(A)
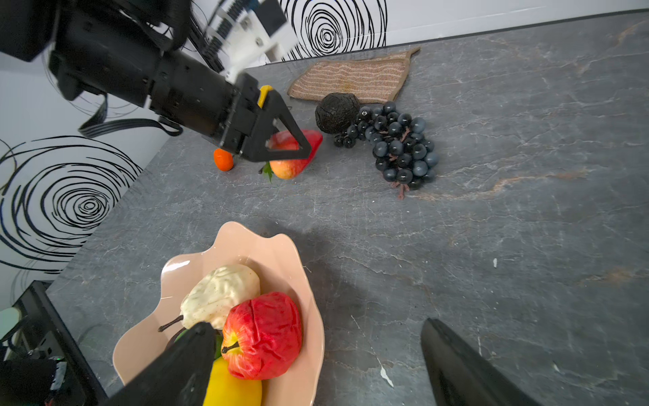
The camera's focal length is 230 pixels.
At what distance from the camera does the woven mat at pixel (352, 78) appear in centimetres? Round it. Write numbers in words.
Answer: forty-five centimetres
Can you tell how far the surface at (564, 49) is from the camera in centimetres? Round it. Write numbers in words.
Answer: thirty-two centimetres
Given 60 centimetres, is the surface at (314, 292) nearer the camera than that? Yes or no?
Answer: yes
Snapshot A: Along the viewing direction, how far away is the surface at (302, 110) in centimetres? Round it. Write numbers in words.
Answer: forty-eight centimetres
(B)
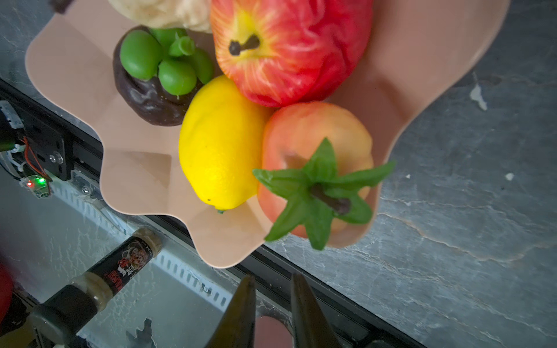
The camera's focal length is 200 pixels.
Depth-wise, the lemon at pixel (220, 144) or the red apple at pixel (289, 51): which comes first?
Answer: the red apple
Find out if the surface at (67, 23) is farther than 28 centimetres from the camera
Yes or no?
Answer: no
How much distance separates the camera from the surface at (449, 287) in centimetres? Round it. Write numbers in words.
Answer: sixteen centimetres
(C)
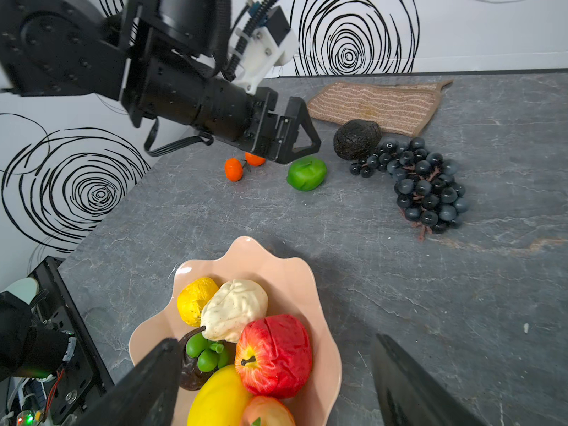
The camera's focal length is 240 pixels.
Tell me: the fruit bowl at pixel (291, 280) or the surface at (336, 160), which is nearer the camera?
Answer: the fruit bowl at pixel (291, 280)
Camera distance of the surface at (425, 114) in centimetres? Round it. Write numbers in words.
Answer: forty-one centimetres
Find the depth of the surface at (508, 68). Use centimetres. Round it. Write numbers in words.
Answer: forty-four centimetres
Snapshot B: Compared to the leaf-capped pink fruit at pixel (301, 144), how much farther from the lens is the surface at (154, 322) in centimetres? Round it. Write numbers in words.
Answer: twenty-six centimetres
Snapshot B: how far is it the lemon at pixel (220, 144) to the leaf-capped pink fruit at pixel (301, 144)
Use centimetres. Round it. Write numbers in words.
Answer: five centimetres
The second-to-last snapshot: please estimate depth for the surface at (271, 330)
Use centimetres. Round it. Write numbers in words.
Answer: twenty-three centimetres
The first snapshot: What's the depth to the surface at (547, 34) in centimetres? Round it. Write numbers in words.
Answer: thirty-four centimetres
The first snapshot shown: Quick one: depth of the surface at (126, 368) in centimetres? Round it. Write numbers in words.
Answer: twenty-five centimetres
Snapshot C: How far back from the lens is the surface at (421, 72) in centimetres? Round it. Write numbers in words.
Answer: fifty-two centimetres
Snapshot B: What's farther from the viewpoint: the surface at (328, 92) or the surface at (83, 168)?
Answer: the surface at (83, 168)
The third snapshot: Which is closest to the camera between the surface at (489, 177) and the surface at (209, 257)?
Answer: the surface at (489, 177)
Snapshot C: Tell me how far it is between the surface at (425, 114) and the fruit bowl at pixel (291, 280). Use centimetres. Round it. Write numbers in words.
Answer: thirty-five centimetres
